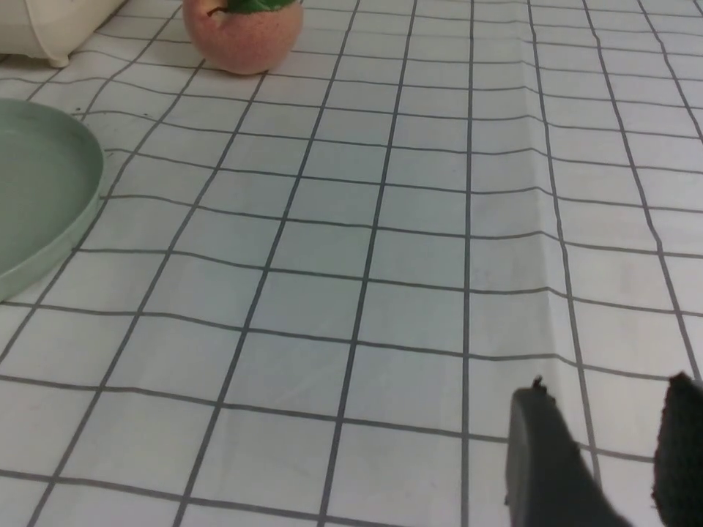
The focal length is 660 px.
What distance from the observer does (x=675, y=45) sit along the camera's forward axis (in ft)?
1.648

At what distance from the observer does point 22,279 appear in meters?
0.296

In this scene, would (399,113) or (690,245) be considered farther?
(399,113)

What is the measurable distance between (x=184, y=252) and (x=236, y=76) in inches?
7.36

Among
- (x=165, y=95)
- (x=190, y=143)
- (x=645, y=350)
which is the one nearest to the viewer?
(x=645, y=350)

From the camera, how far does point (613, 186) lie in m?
0.366

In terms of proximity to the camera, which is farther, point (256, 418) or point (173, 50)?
point (173, 50)

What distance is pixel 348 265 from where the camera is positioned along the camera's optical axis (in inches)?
12.38

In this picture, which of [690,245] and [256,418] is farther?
[690,245]

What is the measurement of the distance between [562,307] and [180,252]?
179 mm

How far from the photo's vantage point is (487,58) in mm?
483

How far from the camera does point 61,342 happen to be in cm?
27.7

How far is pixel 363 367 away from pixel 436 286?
5.9 centimetres

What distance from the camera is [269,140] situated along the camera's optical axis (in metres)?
0.399

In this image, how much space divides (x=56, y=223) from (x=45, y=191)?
3.1 centimetres

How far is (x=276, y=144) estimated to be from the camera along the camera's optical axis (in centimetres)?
39.6

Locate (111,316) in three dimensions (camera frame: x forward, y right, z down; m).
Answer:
(0.289, -0.104, 0.023)

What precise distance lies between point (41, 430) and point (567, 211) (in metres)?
0.265

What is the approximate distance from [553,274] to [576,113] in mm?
160

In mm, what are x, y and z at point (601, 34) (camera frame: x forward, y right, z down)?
(516, 191, -176)

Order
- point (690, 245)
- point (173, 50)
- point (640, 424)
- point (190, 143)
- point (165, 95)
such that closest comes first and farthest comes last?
1. point (640, 424)
2. point (690, 245)
3. point (190, 143)
4. point (165, 95)
5. point (173, 50)

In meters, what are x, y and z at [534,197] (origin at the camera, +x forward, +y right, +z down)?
(0.357, 0.098, -0.035)

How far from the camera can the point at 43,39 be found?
17.31 inches
